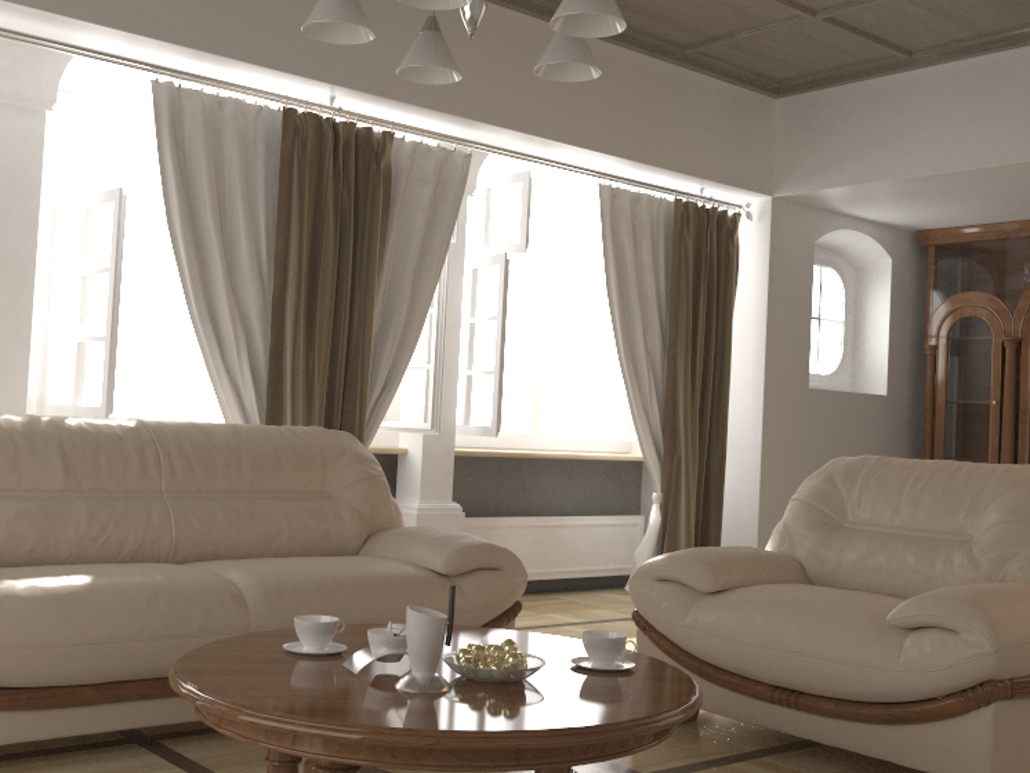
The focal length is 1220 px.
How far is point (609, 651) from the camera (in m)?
2.796
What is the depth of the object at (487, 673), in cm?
265.4
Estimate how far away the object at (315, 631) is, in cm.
285.3
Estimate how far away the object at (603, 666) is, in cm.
283.4
